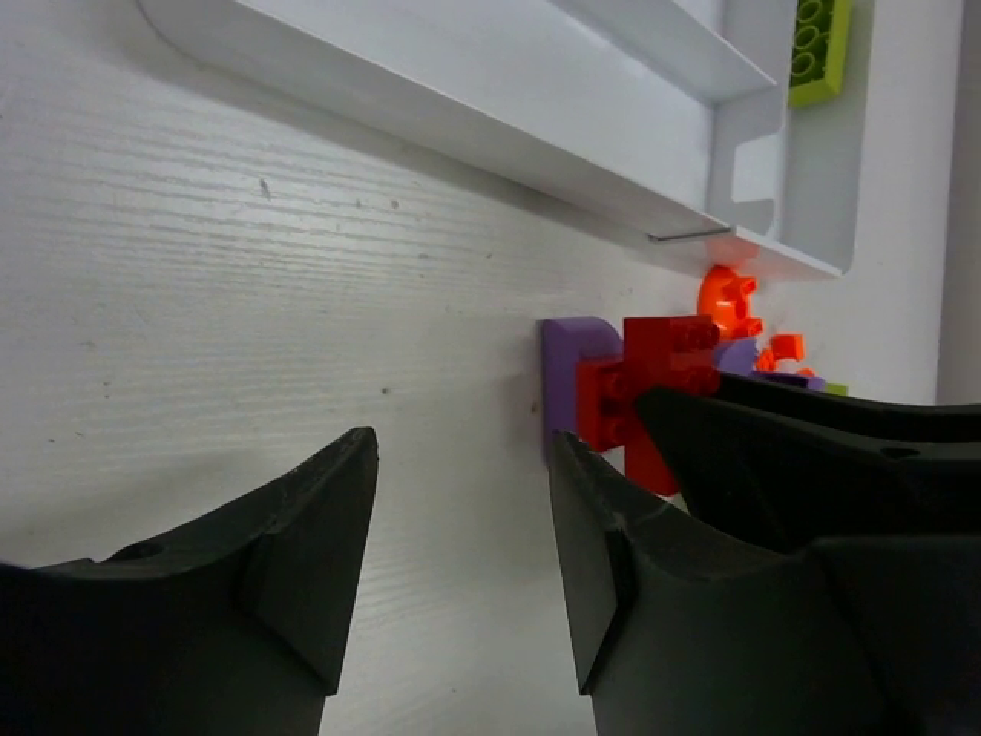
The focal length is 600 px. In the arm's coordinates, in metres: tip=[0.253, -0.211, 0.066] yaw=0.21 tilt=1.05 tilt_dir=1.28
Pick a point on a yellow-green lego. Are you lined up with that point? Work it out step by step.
Yellow-green lego: pixel (819, 85)
Going straight down, the gripper lands at: (356, 423)
Offset right in the image: about 0.267 m
Offset up in the image: about 0.174 m
Image right, in the arm's axes = (cos(yaw), sin(yaw)) = (cos(0.21), sin(0.21)) = (0.978, 0.208)
Image up, in the arm's axes = (-sin(yaw), cos(yaw)) = (-0.208, 0.978)
Move = offset right * image right + offset up * image up = 0.267 * (0.978, 0.208) + 0.174 * (-0.208, 0.978) = (0.225, 0.226) m
New position = tip + move = (0.253, -0.211) + (0.225, 0.226) = (0.478, 0.015) m
Distance to move = sqrt(0.225^2 + 0.226^2) = 0.319 m
Lined up (within 0.02 m)? 0.319 >= 0.02, so no
